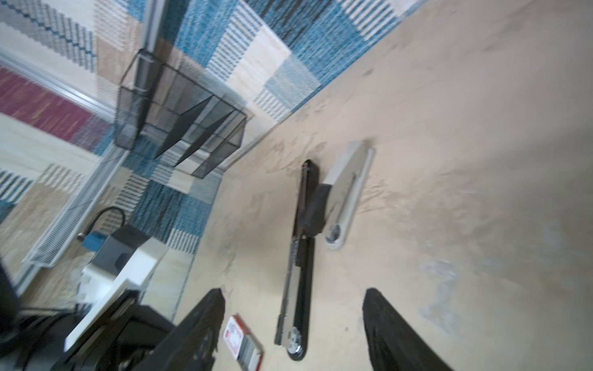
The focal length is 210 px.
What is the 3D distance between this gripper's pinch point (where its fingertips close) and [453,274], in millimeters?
177

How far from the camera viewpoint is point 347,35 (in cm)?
46.6

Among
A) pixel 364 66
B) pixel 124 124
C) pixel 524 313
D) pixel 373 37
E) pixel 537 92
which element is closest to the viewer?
pixel 524 313

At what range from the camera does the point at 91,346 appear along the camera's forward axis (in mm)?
172

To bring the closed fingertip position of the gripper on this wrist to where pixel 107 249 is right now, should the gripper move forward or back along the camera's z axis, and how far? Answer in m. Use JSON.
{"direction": "forward", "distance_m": 0.082}

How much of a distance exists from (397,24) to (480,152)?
357 mm

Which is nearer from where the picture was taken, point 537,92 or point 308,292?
point 537,92

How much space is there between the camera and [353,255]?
276mm

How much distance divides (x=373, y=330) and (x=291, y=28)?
553 mm

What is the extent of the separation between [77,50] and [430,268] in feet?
3.086

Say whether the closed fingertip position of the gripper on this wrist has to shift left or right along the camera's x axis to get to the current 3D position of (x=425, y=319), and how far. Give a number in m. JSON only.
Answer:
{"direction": "right", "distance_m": 0.123}

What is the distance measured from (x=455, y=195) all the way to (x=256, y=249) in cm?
37.7

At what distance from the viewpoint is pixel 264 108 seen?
2.210 feet

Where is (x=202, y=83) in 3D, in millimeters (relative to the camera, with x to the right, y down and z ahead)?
(-279, -284, 641)

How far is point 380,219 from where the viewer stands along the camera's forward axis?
267 mm

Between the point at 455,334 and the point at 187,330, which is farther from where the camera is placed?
the point at 455,334

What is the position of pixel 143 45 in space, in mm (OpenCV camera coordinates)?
(-366, -314, 509)

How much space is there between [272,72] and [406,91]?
375mm

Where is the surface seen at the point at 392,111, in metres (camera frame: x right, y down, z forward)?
(0.153, -0.103, 0.323)

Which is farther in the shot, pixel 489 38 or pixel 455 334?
pixel 489 38

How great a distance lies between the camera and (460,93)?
0.251 metres

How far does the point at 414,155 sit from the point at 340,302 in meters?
0.198

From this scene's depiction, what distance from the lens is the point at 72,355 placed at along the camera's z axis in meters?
0.165

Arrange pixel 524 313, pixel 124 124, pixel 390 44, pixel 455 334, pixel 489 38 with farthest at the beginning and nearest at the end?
pixel 124 124, pixel 390 44, pixel 489 38, pixel 455 334, pixel 524 313

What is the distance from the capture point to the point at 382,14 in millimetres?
424

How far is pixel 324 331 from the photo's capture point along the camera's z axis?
10.42 inches

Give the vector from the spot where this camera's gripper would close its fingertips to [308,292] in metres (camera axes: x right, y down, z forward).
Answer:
(0.024, 0.098, 0.208)
